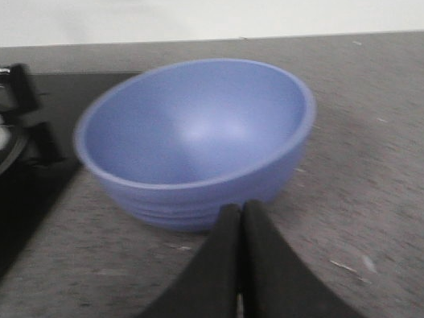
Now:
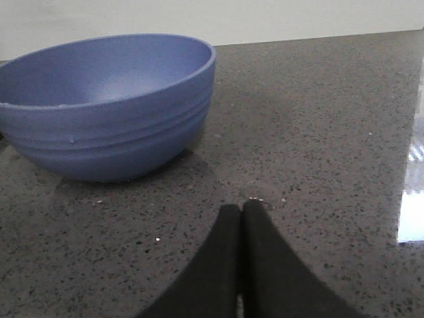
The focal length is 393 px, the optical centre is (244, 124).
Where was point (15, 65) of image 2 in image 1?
[113, 101]
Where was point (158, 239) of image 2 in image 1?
hidden
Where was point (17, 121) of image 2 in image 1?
[122, 190]
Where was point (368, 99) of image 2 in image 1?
out of view
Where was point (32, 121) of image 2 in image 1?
[136, 194]
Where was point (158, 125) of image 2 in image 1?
[251, 196]
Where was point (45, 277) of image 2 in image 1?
out of view
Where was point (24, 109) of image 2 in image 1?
[129, 184]
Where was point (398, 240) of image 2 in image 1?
out of view
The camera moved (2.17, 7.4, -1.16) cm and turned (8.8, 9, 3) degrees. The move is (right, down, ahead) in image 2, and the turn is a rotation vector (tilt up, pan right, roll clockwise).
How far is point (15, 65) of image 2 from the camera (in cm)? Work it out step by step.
Same point in image 1: (113, 101)
Lens distortion: small
Without the rotation = (113, 101) rotated by (-8.8, -9, -3) degrees = (40, 171)
Shift in y = 171 - 65 = 106 px
Pixels from centre = 171 - 124 = 47 px
Depth = (focal length × move down - pixels from centre × move ahead) / shift = (393 × 7.4 - 47 × (-1.16)) / 106 = (2908.2 - (-54.52)) / 106 = 2962.72 / 106 = 28.0 cm
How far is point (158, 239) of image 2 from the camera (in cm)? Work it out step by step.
Same point in image 1: hidden, so can't triangulate
Estimated depth ≈ 21.5 cm
